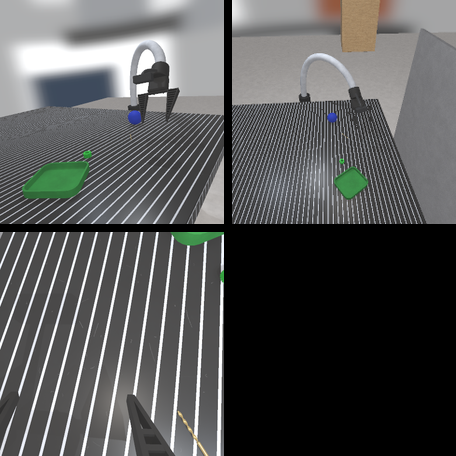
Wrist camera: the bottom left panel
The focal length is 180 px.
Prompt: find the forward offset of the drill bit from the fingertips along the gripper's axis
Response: around 1.8 centimeters

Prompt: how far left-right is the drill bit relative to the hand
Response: right by 11.2 centimeters

